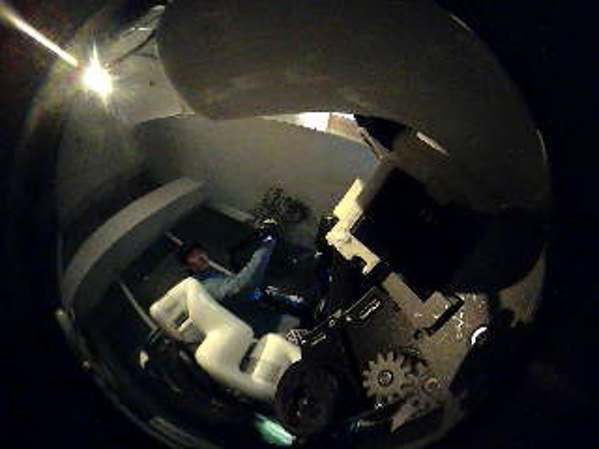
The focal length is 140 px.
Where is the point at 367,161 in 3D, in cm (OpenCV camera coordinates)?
(85.0, -72.4, 154.3)

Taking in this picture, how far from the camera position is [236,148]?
1992 millimetres

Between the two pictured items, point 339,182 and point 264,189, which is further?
point 264,189

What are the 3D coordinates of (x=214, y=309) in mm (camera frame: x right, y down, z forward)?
(-198, 209, 269)

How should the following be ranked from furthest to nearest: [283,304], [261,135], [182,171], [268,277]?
[182,171], [268,277], [261,135], [283,304]

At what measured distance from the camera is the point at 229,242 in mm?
2303

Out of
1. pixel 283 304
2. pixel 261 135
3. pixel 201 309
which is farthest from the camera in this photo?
pixel 261 135

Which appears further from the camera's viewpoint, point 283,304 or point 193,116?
point 193,116

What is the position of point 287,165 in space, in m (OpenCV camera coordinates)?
(-0.150, -0.782, 1.910)

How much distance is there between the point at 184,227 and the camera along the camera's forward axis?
2.30m

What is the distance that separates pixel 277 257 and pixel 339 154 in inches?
75.92

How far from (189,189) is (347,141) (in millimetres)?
3018

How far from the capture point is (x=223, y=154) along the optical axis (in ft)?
6.96

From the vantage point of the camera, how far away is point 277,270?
2304 mm

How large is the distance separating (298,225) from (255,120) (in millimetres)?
1787

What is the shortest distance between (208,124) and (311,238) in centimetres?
274.9

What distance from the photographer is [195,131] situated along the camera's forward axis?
1.99 m

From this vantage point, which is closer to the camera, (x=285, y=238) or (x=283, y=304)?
(x=283, y=304)

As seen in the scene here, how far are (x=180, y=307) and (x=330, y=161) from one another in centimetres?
188.4

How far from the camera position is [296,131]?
1.60 metres

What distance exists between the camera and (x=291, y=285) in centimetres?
213.6

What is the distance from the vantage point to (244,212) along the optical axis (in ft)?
9.00

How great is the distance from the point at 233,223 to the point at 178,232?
1.09 meters
